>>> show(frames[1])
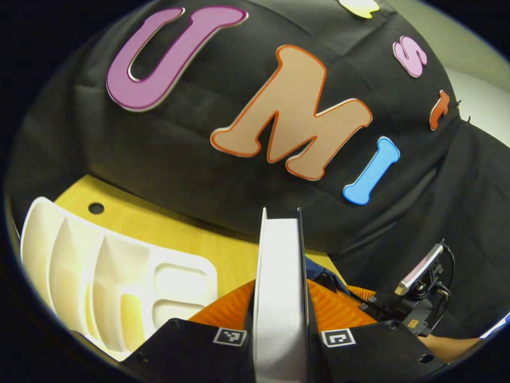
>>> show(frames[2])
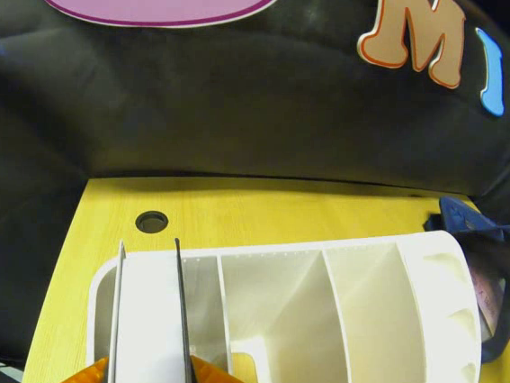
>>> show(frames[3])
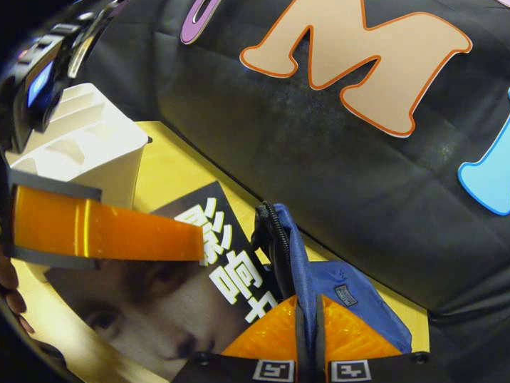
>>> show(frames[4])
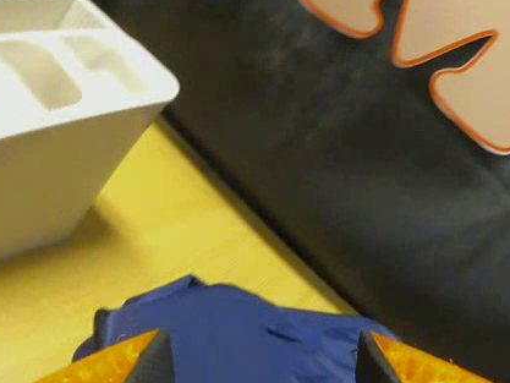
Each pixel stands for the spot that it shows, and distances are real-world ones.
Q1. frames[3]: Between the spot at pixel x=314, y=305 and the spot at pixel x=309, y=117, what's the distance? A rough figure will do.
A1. Roughly 41 centimeters

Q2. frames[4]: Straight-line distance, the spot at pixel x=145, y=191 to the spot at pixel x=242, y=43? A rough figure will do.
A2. Roughly 28 centimeters

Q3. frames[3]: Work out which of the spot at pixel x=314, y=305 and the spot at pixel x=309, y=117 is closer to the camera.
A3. The spot at pixel x=314, y=305

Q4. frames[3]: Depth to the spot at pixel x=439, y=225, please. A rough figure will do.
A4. Roughly 37 centimeters

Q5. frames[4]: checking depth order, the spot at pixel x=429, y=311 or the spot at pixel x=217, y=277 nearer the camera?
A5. The spot at pixel x=217, y=277

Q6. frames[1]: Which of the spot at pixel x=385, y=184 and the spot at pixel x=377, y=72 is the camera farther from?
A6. The spot at pixel x=385, y=184

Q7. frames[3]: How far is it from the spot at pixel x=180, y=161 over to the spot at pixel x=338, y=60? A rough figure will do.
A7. Roughly 48 centimeters

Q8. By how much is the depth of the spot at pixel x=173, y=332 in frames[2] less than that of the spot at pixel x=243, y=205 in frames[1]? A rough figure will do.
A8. 42 centimeters

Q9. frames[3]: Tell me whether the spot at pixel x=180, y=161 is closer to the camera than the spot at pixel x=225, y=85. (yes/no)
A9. No

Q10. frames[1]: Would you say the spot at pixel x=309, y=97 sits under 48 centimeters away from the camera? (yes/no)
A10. Yes

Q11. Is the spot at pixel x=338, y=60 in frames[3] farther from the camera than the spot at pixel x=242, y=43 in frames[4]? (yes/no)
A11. No

